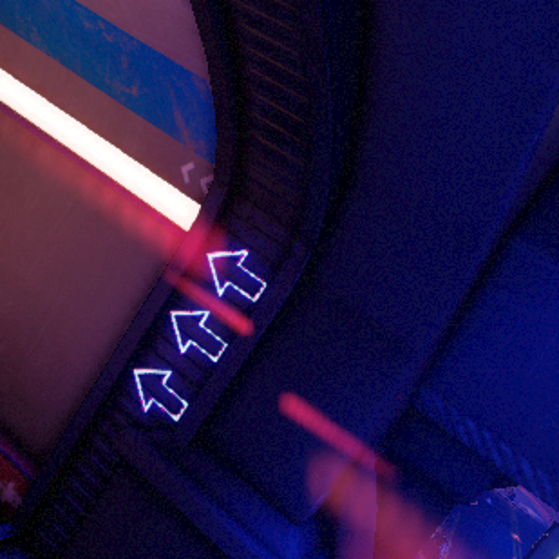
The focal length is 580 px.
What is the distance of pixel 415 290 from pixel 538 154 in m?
2.97

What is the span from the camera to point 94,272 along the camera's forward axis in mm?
13157

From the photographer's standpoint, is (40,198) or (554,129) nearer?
(554,129)

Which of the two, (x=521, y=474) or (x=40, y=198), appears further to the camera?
(x=40, y=198)

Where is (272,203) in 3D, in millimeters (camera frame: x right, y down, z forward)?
(-149, -1334, 11080)

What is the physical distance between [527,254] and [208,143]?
6201 millimetres

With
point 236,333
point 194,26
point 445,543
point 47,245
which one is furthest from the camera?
point 445,543

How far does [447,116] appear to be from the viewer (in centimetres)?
790

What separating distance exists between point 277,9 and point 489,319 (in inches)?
241

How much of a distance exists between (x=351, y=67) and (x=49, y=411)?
9.87 metres

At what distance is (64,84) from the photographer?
43.6 ft

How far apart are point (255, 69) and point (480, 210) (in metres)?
4.00

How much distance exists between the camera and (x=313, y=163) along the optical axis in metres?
9.44

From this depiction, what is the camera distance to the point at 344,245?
33.9 feet

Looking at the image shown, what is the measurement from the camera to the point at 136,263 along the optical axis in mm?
12850

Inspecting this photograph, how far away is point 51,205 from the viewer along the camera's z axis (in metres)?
13.7

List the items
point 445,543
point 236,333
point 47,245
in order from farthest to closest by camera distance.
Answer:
point 445,543
point 47,245
point 236,333

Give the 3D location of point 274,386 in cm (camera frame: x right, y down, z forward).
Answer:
(-11, 206, 1075)

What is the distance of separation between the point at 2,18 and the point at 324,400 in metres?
11.0

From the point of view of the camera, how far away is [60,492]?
11907 mm

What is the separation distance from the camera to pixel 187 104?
1174 cm

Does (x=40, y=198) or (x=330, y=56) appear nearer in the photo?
(x=330, y=56)

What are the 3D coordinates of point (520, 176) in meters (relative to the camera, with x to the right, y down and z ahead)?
(3.06, -1.25, 7.73)
